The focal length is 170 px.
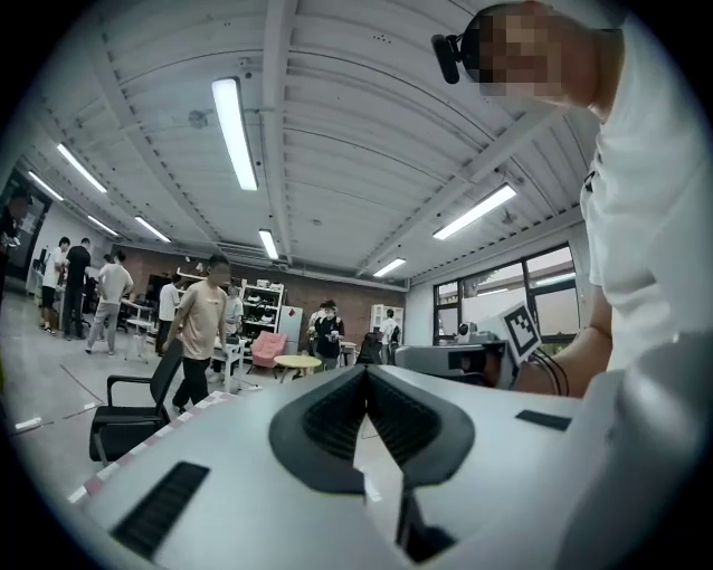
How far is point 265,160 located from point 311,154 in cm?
56.5

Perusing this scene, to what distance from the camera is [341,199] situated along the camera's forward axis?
223.3 centimetres

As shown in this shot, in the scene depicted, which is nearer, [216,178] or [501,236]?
[216,178]

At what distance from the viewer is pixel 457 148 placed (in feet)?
4.04

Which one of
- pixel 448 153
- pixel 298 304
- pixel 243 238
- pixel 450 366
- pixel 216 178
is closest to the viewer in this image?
pixel 450 366

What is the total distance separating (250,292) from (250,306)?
1.309ft

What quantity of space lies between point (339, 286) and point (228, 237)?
324.8cm

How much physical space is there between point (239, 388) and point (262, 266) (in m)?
3.30

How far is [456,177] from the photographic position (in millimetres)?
1536

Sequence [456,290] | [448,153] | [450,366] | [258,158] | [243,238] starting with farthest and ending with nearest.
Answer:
[456,290] → [243,238] → [258,158] → [448,153] → [450,366]

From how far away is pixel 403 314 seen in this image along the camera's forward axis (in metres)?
5.45

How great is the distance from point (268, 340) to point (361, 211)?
3291mm

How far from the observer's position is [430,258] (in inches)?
151.99

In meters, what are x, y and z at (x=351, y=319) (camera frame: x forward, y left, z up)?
(4.870, 0.147, -0.999)

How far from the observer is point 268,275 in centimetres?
446.1

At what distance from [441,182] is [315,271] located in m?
3.86

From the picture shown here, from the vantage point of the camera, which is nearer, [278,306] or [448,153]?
[448,153]

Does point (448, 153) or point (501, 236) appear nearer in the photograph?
point (448, 153)

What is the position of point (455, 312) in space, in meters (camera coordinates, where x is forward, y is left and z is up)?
(3.960, -2.551, -0.712)

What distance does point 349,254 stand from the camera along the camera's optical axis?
13.358 feet

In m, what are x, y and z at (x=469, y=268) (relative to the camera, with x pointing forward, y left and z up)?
(3.554, -2.694, 0.385)

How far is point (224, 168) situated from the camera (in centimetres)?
159.2

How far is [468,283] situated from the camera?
3692 millimetres
